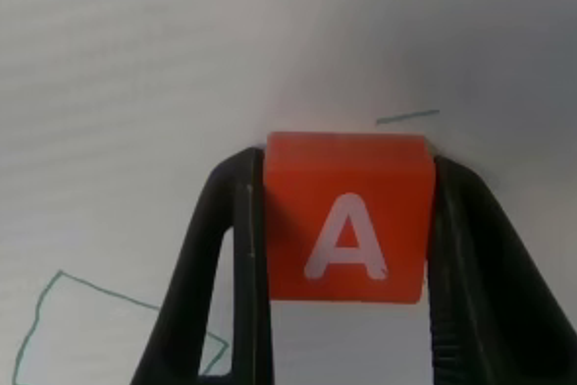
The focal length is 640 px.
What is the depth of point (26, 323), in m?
0.147
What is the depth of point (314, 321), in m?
0.142
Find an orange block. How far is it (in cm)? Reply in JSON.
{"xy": [348, 181], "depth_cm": 10.9}
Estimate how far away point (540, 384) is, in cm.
7.6
